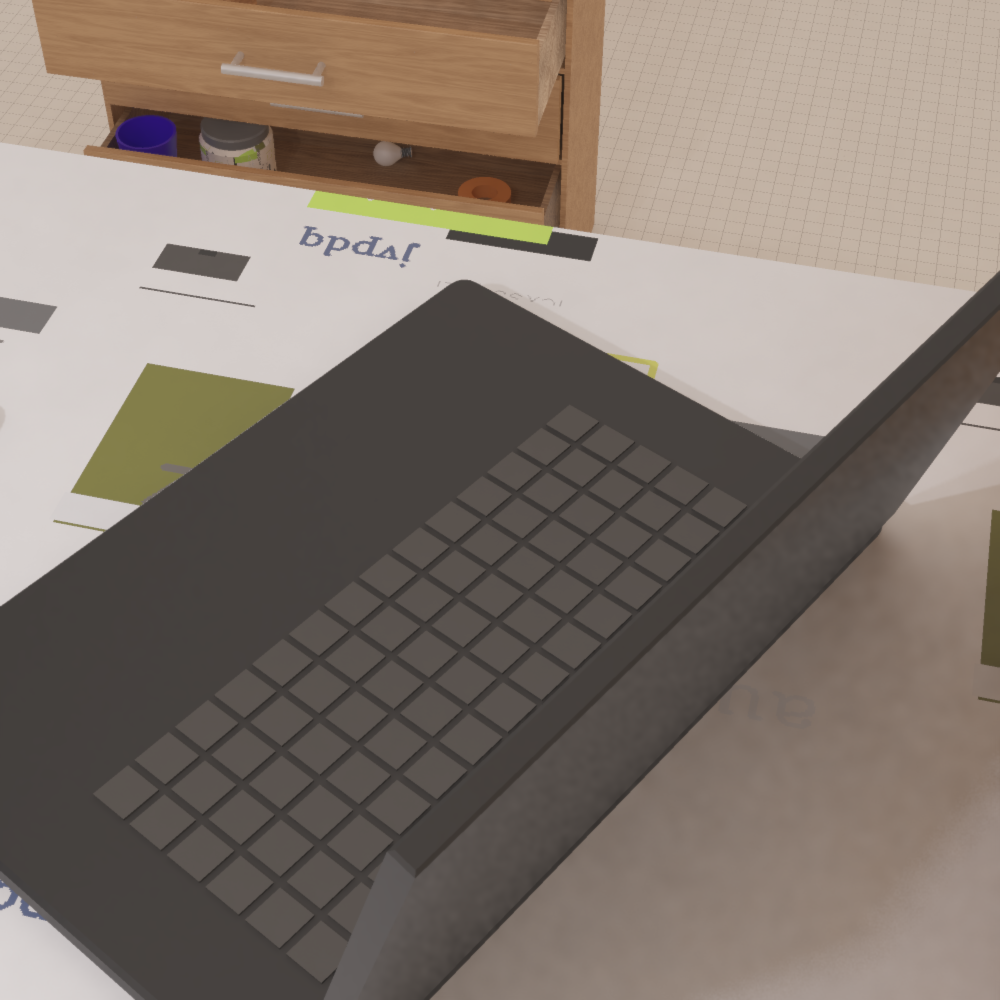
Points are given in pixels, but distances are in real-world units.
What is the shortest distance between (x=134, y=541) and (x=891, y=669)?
0.298 m

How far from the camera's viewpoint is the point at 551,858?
56.9 cm

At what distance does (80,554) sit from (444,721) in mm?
166

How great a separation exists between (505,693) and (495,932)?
0.092 m

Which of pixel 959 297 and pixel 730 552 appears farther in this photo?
pixel 959 297

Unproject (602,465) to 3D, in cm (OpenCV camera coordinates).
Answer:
(4.2, -1.4, 72.1)

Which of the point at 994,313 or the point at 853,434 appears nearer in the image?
the point at 853,434

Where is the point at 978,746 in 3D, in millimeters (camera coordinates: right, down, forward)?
(174, 90, 638)

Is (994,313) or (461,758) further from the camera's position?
(461,758)

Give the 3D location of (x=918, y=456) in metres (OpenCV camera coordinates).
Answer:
(0.146, -0.015, 0.608)

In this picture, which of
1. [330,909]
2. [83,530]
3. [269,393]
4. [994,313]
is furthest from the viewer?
[269,393]

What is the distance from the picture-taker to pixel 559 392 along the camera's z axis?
75.4 cm

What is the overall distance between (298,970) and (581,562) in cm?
20.1

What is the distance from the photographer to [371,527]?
69.7 centimetres

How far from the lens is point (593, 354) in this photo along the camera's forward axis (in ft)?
2.530

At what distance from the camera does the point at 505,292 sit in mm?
820

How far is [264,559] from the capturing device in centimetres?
68.5

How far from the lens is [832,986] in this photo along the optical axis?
0.570 m

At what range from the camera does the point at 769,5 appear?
276.6cm

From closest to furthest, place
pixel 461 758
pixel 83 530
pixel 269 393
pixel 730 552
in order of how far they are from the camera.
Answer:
pixel 730 552
pixel 461 758
pixel 83 530
pixel 269 393

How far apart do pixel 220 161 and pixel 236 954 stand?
65.92 inches

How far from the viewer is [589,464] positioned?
28.39 inches

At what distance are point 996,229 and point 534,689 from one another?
1.891 meters
